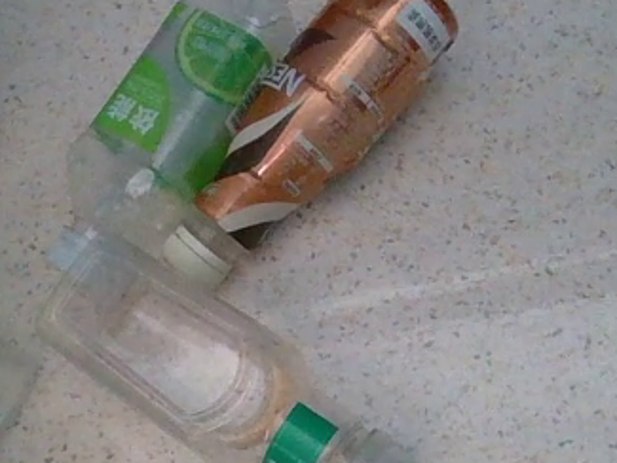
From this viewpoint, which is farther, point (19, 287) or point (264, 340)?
point (19, 287)

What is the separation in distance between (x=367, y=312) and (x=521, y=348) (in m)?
0.067

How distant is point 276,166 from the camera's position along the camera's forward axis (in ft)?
1.071

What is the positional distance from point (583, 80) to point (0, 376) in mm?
304

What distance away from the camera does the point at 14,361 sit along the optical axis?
0.342m

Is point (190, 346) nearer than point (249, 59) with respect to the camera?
Yes

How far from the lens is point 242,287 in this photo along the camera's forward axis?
35.5 centimetres

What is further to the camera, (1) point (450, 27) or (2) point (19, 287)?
(2) point (19, 287)

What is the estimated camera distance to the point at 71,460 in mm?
336

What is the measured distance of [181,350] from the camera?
288 mm

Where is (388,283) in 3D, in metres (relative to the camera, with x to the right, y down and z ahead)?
(0.036, 0.024, 0.345)

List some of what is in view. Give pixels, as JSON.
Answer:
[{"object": "green neck band", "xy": [299, 448]}]

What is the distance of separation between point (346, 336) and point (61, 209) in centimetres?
16.8

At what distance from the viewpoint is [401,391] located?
12.81 inches

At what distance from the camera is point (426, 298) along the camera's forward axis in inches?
13.36

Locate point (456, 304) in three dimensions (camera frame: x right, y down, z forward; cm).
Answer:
(6.5, 3.3, 33.6)

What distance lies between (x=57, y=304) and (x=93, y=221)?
4.9 cm

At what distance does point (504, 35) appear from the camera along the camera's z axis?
383mm
